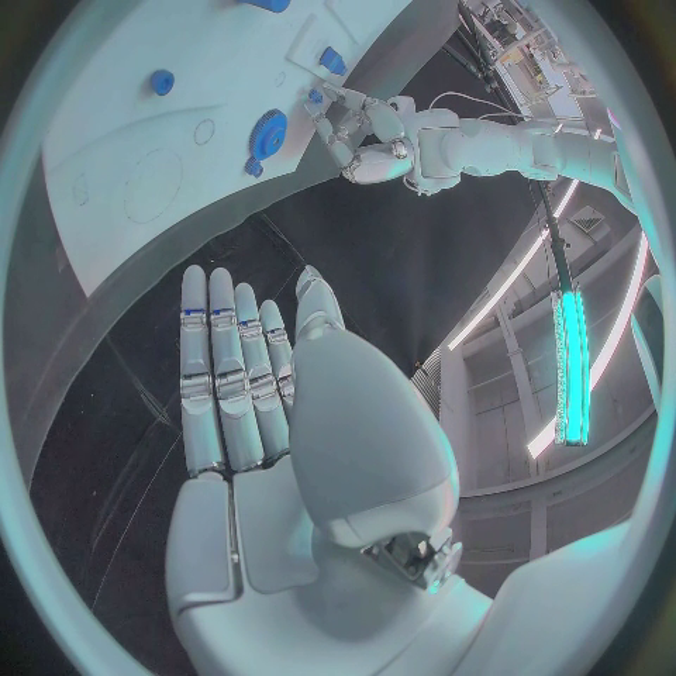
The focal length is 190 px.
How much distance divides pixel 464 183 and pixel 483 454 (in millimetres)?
2570

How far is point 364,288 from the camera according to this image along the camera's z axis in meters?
1.03

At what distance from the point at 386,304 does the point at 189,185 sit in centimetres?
103.2

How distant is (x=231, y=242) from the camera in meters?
0.78

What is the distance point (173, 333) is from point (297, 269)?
24.82 inches

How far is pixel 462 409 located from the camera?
6.447ft

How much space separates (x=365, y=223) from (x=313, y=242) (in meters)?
0.27

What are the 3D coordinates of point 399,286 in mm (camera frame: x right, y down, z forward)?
(373, -225, 1003)

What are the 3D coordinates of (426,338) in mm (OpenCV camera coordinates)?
(618, 7, 1165)

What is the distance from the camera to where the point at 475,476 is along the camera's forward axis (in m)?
1.80

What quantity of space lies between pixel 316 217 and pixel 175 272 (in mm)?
669

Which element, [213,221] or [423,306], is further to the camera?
[423,306]

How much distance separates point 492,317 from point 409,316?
229.6 cm

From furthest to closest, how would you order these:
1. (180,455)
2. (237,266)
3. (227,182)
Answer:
(237,266) → (180,455) → (227,182)

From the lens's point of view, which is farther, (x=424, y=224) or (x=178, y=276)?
(x=424, y=224)

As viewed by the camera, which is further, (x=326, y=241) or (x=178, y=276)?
(x=326, y=241)

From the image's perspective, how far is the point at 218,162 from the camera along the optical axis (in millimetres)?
167

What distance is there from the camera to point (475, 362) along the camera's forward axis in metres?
2.47

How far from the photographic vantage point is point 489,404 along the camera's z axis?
2.07 m

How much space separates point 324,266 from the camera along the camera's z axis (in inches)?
38.72

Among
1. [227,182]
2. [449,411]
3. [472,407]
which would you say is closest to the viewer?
[227,182]

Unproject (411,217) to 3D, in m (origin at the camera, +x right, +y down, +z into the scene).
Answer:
(0.387, -0.464, 0.807)

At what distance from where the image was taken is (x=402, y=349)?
1.23m
